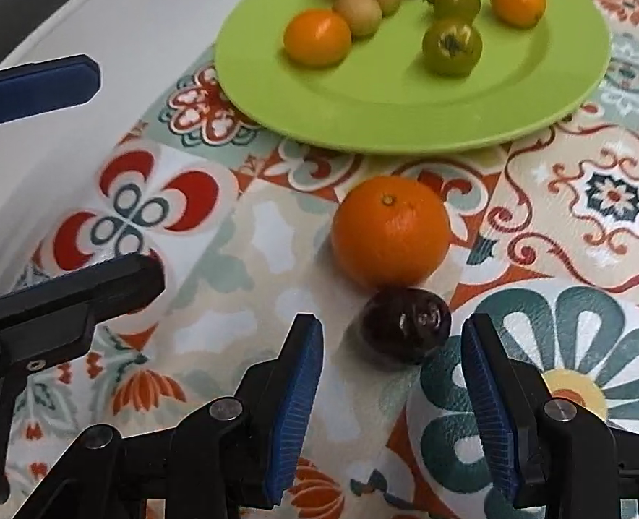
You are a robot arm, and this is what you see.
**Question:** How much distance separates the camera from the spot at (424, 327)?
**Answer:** approx. 127 mm

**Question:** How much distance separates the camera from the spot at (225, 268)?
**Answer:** approx. 176 mm

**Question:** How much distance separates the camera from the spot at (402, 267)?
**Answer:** approx. 136 mm

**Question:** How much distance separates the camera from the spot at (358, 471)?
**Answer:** approx. 130 mm

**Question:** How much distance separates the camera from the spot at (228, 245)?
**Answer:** approx. 181 mm

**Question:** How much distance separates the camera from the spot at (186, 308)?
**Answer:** approx. 171 mm

